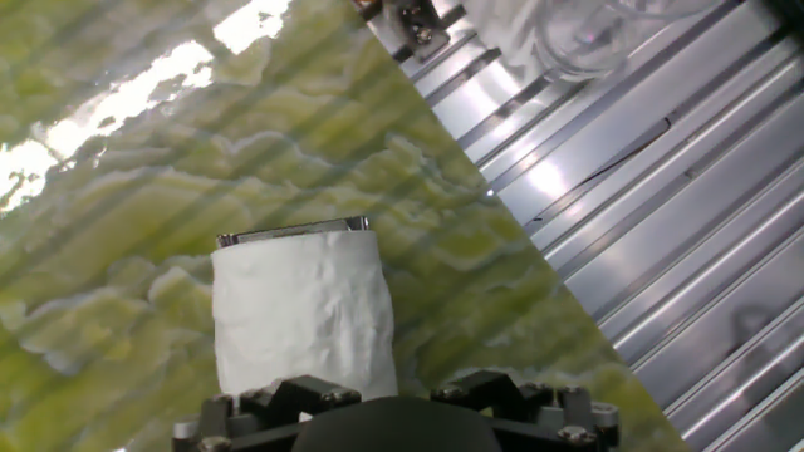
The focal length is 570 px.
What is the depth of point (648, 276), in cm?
40.9
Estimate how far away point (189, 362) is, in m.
0.397
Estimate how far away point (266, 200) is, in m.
0.406
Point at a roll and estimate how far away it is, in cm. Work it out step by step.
Pixel: (302, 319)
Opposite edges: (214, 317), (391, 305)
Size in the image = sqrt((391 - 214)^2 + (317 - 305)^2) = 177 px
True size: about 9.6 cm
Depth = focal length * true size / size in the image = 570 * 9.6 / 177 = 30.9 cm
